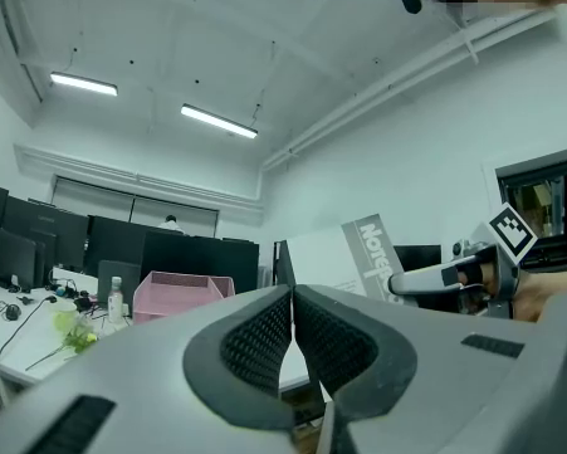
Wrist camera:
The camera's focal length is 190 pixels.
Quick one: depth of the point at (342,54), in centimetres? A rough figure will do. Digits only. 161
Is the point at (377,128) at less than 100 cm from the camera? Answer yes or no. no
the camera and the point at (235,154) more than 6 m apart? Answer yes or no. no
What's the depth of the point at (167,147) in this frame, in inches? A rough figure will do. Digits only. 126
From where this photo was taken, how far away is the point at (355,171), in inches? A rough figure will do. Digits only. 94
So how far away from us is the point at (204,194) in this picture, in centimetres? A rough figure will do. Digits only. 347
